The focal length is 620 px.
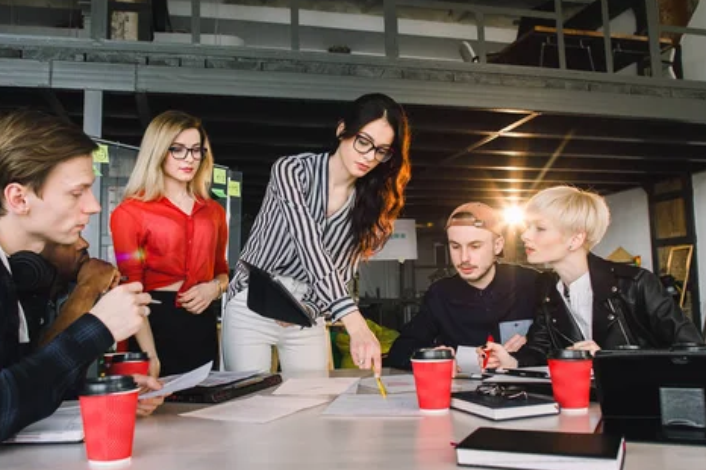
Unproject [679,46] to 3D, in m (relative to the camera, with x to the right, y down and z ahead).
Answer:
(3.89, -2.25, 7.58)

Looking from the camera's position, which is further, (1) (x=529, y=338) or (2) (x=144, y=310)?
(1) (x=529, y=338)

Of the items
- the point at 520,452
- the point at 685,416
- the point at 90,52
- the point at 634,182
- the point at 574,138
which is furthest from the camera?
the point at 634,182

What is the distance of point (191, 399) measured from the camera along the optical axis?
1339mm

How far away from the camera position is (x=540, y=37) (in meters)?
6.23

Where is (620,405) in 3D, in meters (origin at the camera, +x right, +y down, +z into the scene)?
(0.46, 0.29, 1.08)

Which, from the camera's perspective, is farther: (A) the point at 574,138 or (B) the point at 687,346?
(A) the point at 574,138

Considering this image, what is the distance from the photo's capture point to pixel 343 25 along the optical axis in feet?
32.4

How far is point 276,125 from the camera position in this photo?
5.40m

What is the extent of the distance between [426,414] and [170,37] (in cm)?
756

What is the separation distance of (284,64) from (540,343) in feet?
10.3

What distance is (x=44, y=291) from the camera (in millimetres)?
1286

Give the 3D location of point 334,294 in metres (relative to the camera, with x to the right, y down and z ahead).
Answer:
(-0.05, 0.16, 1.68)

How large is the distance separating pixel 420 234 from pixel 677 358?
33.3 feet

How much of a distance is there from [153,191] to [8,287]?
1.31 m

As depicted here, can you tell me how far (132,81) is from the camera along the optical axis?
419 centimetres

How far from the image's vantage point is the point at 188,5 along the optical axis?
9095 millimetres

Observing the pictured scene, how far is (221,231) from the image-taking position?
99.0 inches

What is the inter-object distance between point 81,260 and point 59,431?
0.63 m

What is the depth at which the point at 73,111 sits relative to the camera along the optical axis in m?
4.83

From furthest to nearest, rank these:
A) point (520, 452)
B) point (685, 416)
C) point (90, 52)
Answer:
point (90, 52)
point (685, 416)
point (520, 452)

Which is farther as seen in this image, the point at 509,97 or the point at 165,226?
the point at 509,97

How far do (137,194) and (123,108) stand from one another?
290 centimetres
